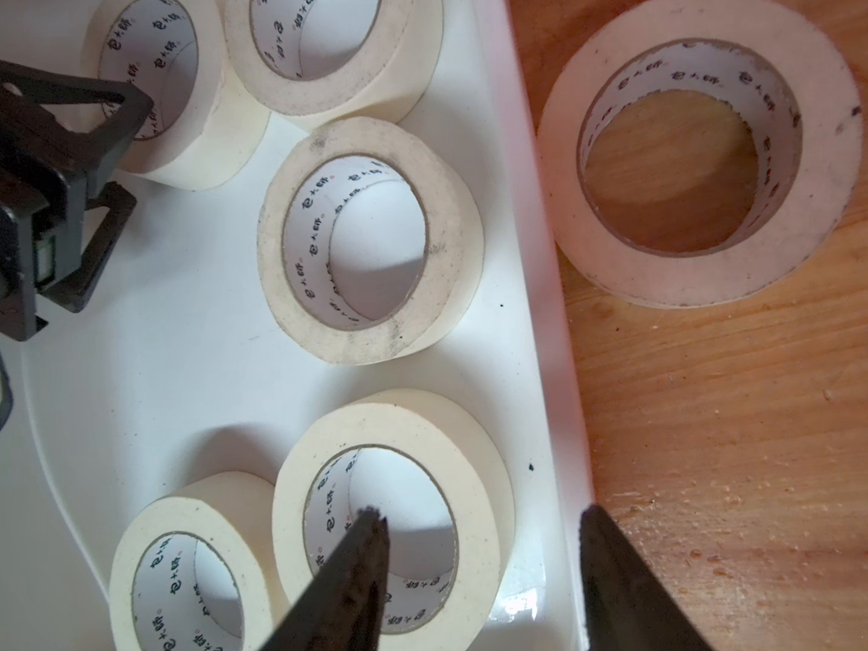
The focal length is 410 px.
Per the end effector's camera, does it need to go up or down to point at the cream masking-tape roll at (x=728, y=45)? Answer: Up.
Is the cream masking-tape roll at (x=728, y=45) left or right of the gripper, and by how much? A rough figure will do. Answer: 0.09 meters to the right.
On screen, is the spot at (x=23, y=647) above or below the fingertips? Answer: Below.
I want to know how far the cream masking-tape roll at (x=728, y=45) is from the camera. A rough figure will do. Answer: 0.16 meters.
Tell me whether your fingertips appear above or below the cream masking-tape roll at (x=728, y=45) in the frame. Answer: Below.
